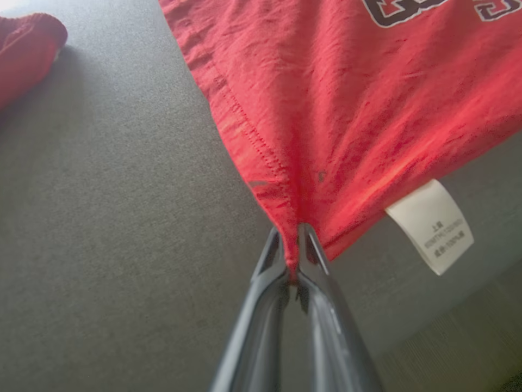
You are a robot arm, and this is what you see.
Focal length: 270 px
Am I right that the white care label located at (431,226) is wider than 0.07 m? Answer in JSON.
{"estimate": false}
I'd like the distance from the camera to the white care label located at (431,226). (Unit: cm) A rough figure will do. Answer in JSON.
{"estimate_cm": 10}
